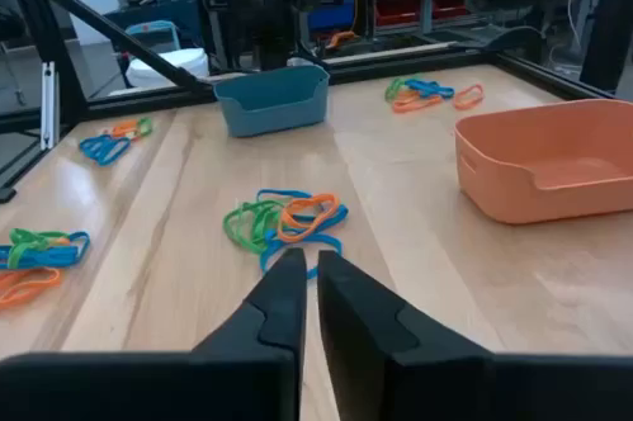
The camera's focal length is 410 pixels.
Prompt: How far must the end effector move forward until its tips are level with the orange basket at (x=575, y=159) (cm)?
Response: That'd be 27.3 cm.

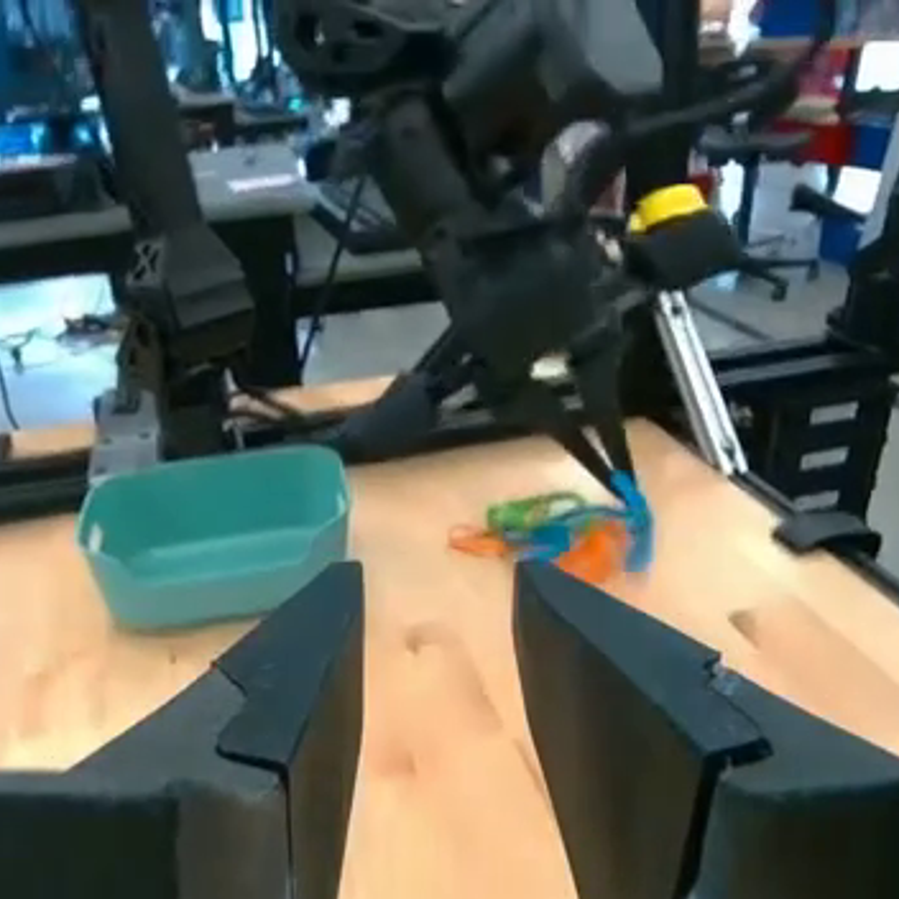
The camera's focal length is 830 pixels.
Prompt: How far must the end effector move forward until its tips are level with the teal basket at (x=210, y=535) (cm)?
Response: That'd be 39.2 cm.

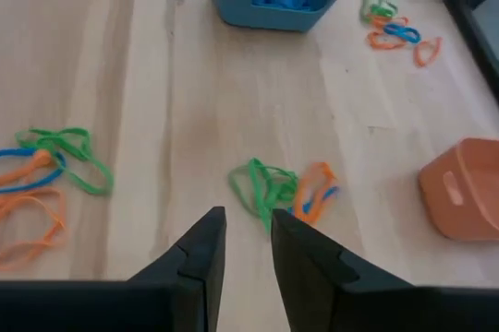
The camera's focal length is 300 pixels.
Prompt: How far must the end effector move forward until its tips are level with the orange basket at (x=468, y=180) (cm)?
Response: That'd be 16.2 cm.

